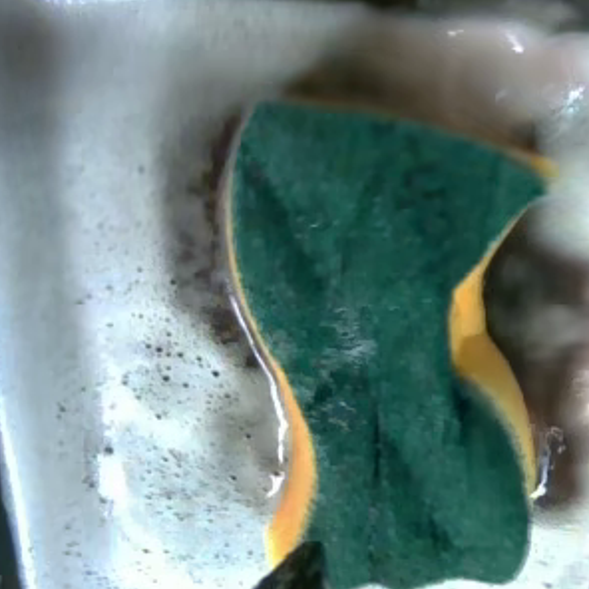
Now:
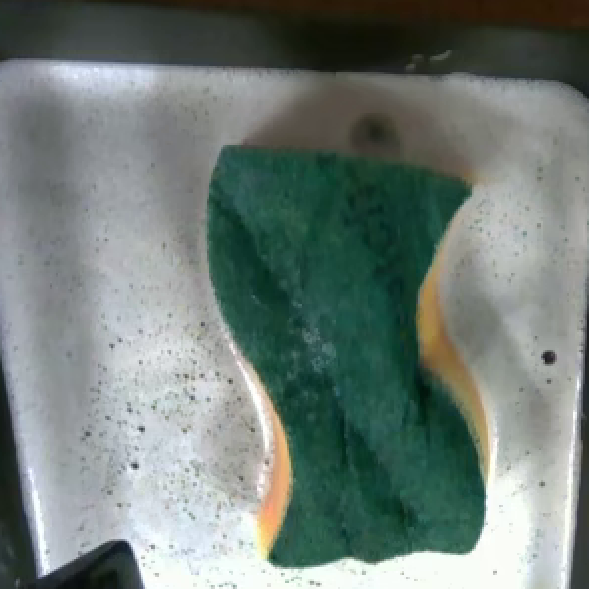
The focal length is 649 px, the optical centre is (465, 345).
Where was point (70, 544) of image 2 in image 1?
[57, 543]
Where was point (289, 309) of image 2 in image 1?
[324, 299]
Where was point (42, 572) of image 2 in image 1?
[22, 573]
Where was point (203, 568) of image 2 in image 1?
[207, 577]
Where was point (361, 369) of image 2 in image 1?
[402, 378]
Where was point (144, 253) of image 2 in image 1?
[148, 220]
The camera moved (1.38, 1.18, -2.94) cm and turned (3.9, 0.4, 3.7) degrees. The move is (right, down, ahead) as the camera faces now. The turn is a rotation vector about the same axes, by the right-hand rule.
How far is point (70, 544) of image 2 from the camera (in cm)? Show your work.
Same point in image 1: (57, 543)
Lens distortion: too large to triangulate
Estimated depth ≈ 20.1 cm
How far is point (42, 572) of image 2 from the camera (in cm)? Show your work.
Same point in image 1: (22, 573)
Lens distortion: too large to triangulate
Estimated depth ≈ 20.1 cm
